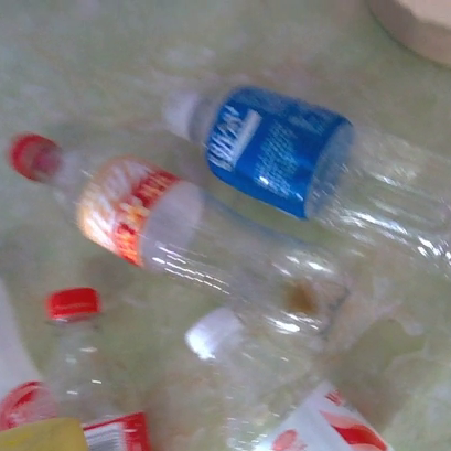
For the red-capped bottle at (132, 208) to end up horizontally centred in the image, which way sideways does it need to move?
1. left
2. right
2. right
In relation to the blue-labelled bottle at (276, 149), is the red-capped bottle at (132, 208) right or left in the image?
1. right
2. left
2. left
